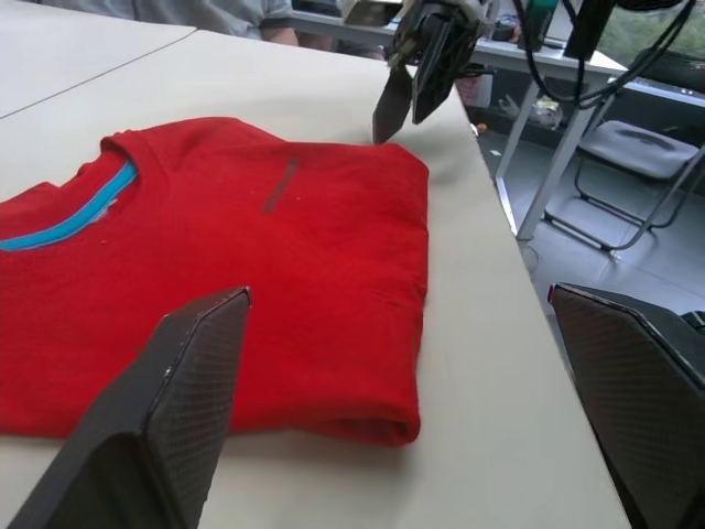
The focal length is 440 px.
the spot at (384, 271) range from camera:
8 inches.
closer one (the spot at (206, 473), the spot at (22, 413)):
The spot at (206, 473).
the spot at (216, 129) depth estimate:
12 inches.
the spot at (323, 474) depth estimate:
5 inches.
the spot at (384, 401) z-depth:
6 inches.
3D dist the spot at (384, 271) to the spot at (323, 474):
4 inches.
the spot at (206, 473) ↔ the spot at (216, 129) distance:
11 inches.
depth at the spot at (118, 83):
17 inches.
